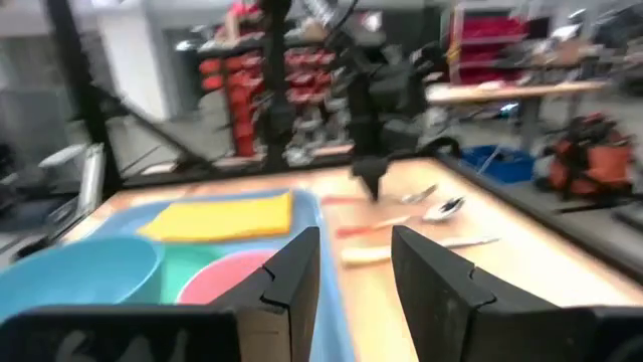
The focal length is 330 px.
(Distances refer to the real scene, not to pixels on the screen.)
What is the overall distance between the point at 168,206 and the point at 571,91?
9.982 ft

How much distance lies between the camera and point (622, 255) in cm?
36.4

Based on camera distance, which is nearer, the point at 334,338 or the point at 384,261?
the point at 334,338

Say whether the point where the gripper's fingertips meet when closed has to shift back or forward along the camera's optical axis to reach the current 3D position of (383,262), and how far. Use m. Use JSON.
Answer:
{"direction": "forward", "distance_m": 0.298}

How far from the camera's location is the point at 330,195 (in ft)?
2.05

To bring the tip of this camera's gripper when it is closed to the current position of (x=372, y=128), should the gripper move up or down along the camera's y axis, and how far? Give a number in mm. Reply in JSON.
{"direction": "up", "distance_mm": 101}

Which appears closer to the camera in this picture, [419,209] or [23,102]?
[419,209]

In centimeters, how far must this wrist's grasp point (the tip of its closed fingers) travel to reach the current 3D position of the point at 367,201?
48.3

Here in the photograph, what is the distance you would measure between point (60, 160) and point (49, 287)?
60.67 inches

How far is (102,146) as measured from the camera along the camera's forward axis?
0.67m

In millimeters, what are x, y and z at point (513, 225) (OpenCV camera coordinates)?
(277, 65, 468)

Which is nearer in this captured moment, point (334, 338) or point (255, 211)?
point (334, 338)

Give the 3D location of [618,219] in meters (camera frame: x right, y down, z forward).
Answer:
(1.840, 0.240, 2.008)

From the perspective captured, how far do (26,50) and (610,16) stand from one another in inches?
257.76

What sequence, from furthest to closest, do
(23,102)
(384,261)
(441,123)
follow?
(441,123), (23,102), (384,261)

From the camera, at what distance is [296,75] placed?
7.105ft

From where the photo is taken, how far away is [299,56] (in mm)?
2136

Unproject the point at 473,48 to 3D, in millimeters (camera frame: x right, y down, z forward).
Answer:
(1642, -1438, 3519)

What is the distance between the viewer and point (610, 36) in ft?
12.40

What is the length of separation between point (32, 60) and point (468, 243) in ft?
15.53

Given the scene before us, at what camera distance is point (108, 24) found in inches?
158.67

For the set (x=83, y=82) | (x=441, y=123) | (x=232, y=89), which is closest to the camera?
(x=83, y=82)

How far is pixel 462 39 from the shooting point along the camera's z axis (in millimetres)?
3475

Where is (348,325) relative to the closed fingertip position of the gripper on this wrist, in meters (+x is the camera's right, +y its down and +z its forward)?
(0.012, 0.112, 0.185)

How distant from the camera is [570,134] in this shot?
7.448 feet

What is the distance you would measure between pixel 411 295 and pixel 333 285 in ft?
0.87

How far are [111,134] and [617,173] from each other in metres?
2.78
